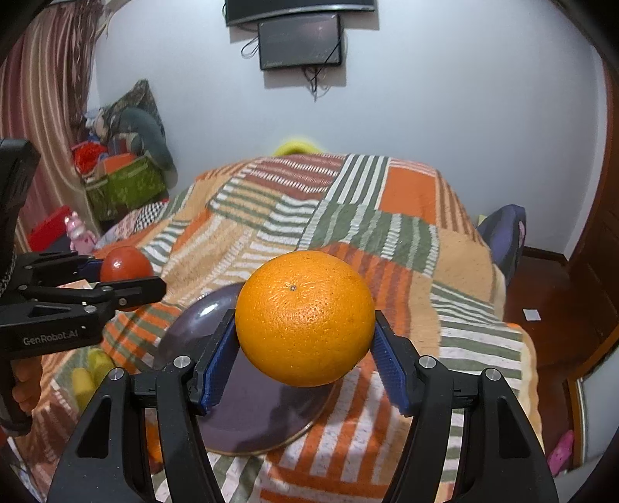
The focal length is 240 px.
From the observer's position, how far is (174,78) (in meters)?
0.98

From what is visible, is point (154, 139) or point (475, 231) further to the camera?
point (154, 139)

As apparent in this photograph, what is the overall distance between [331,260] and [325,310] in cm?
2.6

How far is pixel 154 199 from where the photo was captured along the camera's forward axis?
1382 millimetres

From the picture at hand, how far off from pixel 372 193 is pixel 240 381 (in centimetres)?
39.2

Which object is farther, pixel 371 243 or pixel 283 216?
pixel 283 216

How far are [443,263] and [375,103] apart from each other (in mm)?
963

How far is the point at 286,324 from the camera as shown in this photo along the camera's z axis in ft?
0.28

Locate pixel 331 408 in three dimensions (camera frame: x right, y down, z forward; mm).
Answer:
(23, 124, 167)

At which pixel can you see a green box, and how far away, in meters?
(124, 186), 1.085 meters

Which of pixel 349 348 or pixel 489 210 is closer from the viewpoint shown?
pixel 349 348

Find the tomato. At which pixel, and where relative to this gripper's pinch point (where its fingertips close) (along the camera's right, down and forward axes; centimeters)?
(126, 265), offset (-12.0, -3.1, 0.0)

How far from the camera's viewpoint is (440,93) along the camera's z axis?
791 mm

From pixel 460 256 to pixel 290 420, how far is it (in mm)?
331

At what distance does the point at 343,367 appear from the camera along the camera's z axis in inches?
3.29

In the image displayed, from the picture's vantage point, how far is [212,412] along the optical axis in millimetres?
167

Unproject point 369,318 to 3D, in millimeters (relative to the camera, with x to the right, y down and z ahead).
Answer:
(27, 25, 91)

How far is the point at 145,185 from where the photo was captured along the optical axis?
1251 mm

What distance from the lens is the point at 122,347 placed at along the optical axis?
225 mm
